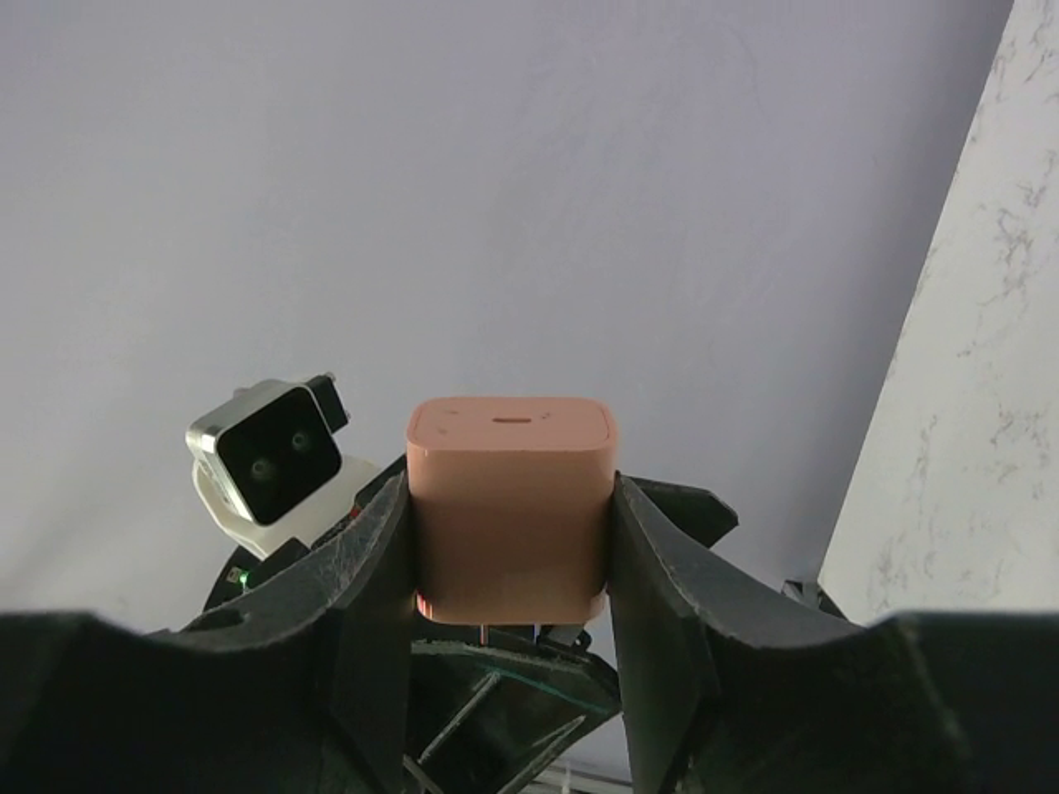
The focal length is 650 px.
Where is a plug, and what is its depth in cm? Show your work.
Position in the image: (510, 505)
Opposite edges: (512, 397), (512, 622)
Size in the image = 622 − 397 = 225 px
Actual size ≈ 4.6 cm
Depth = focal length × actual size / size in the image = 650 × 4.6 / 225 = 13.3 cm
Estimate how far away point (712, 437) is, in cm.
67.9
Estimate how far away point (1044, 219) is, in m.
0.444
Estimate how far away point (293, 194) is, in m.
0.638
